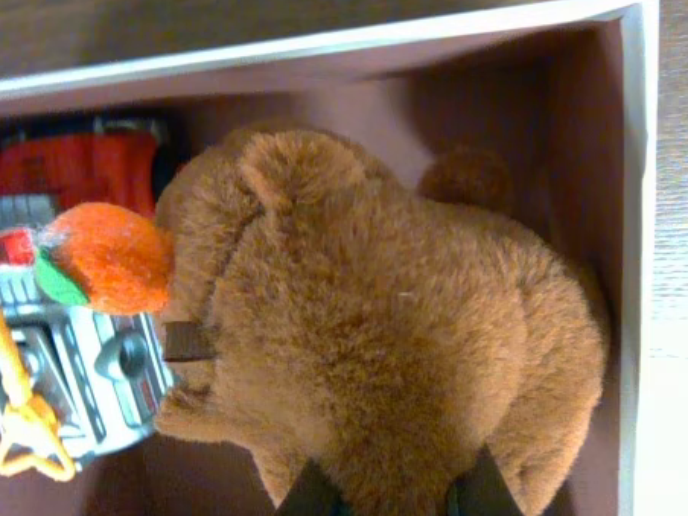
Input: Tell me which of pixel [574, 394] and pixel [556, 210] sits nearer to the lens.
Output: pixel [574, 394]
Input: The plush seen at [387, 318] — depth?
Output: 75 millimeters
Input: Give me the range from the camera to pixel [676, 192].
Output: 163 millimeters
